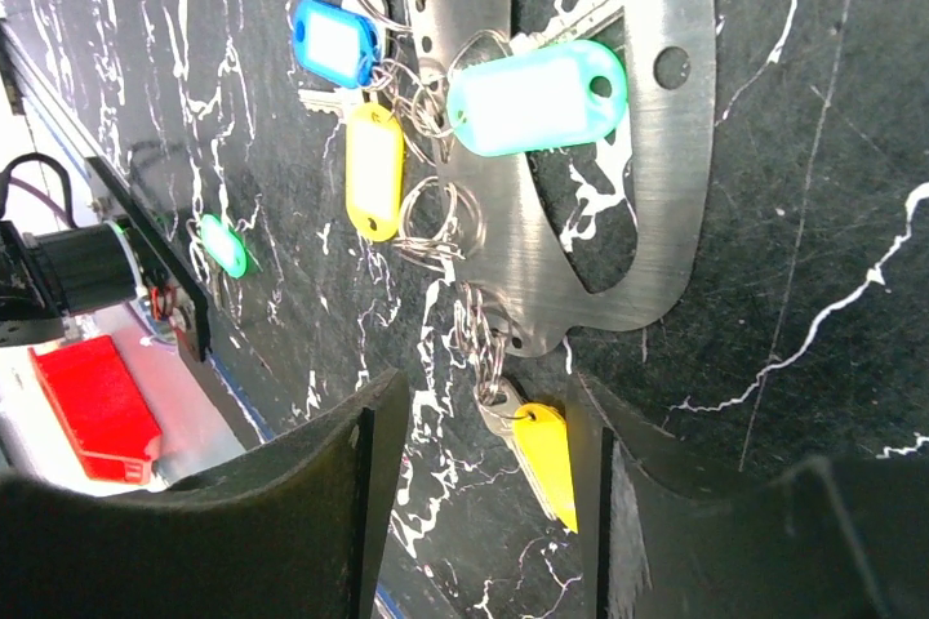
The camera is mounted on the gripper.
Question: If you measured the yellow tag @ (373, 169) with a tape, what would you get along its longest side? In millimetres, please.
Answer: Best guess, 49mm.

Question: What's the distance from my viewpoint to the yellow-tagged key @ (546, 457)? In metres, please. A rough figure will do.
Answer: About 0.18m.

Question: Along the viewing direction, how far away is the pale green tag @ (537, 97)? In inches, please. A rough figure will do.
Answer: Looks like 5in.

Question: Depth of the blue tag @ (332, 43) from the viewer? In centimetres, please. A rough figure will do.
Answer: Estimated at 18cm.

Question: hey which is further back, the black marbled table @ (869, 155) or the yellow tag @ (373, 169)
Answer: The farther one is the yellow tag.

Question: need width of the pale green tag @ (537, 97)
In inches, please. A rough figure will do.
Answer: Maybe 1in.

